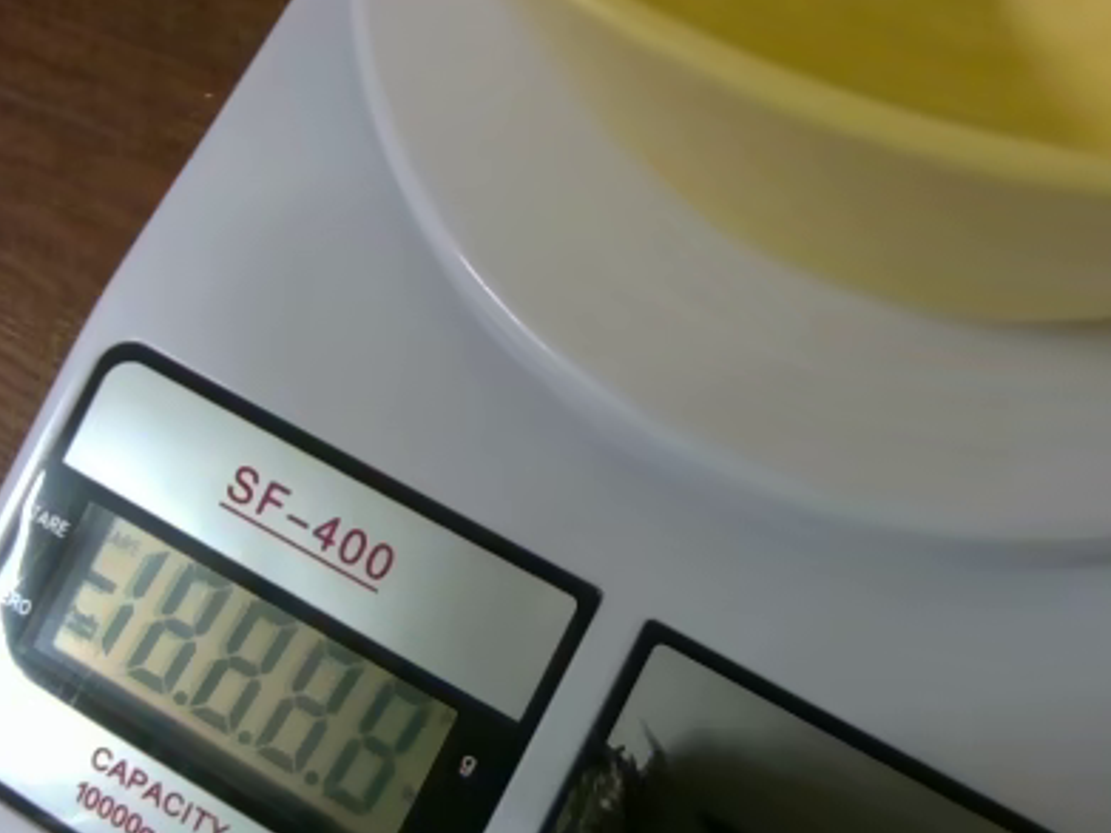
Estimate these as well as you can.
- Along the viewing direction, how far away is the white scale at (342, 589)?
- approximately 10.5 centimeters
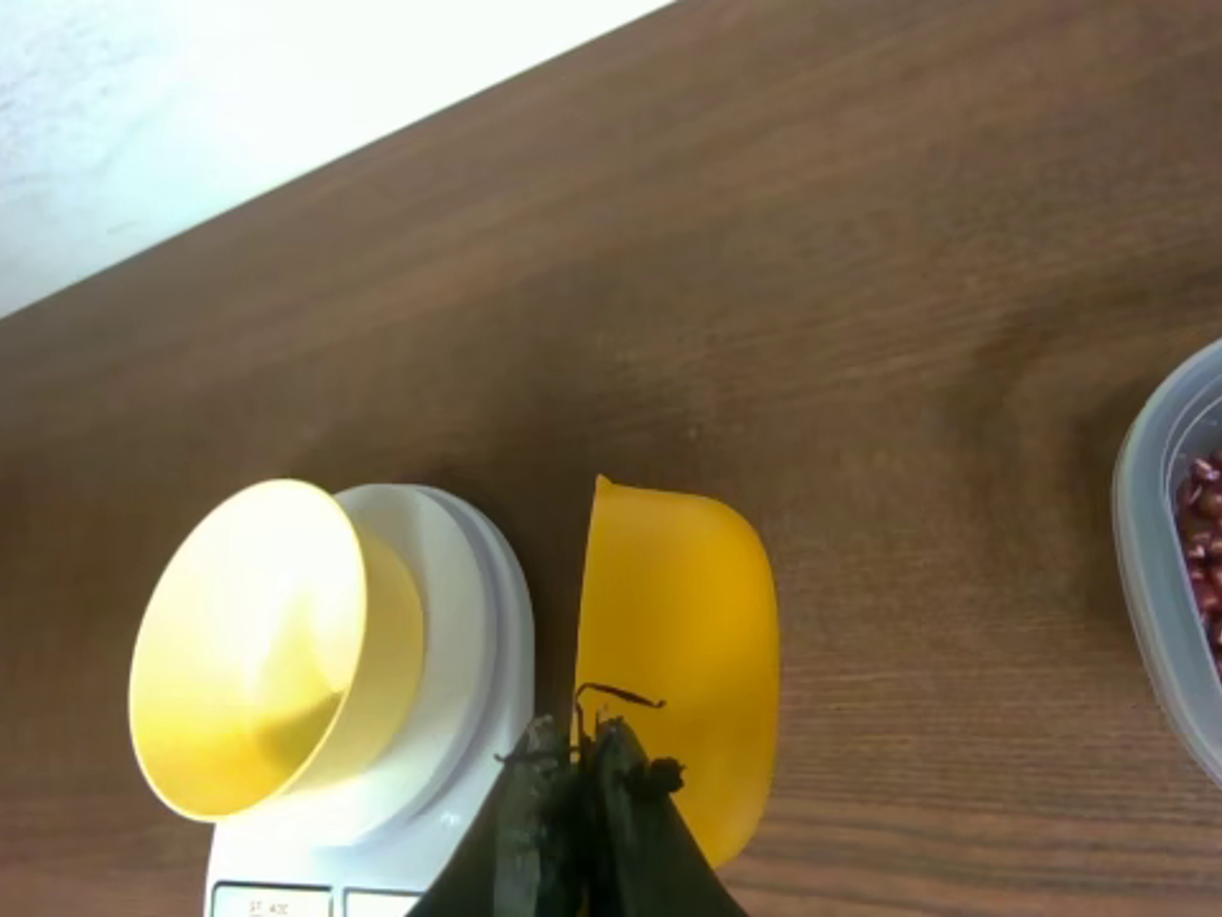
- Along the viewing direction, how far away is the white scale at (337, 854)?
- approximately 31.3 centimeters
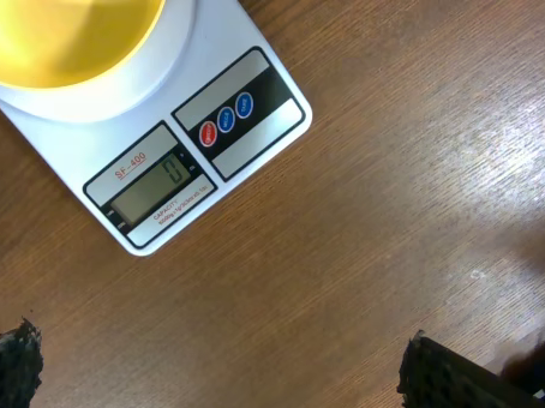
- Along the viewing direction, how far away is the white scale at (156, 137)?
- approximately 24.3 centimeters
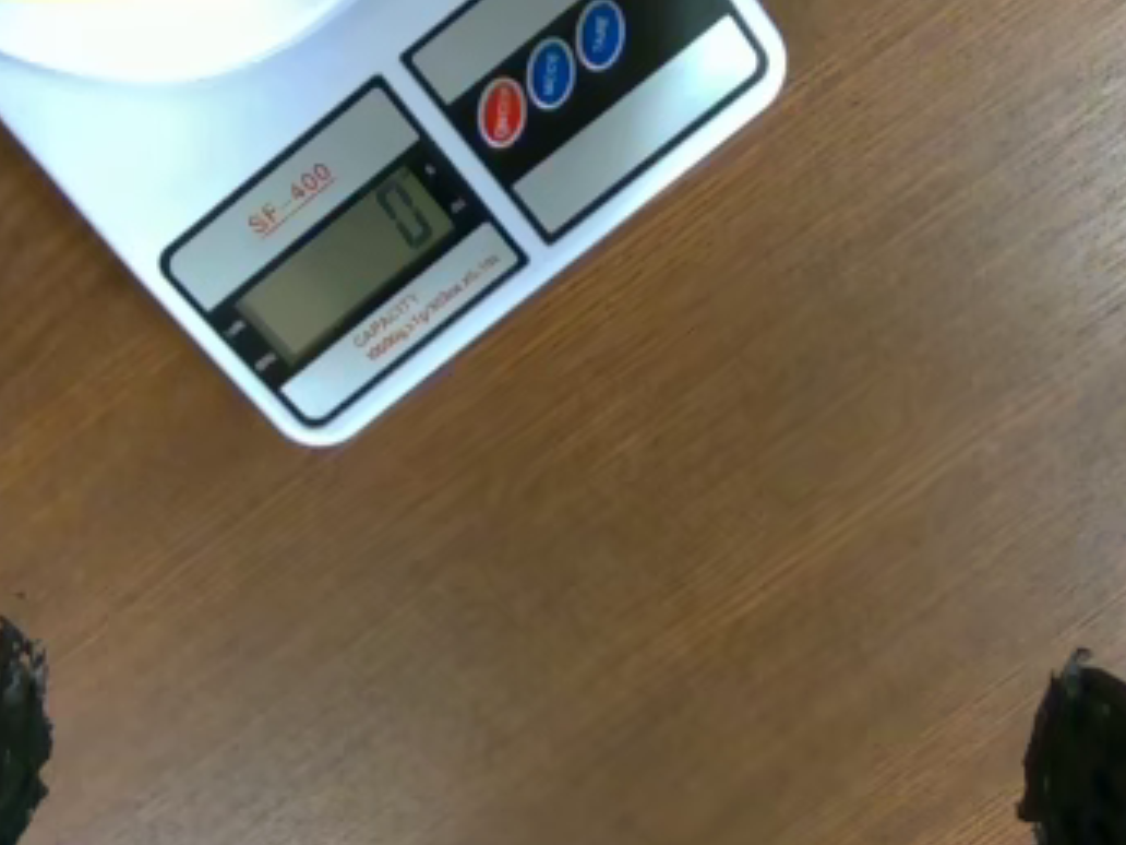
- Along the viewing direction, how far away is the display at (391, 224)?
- approximately 25.0 centimeters
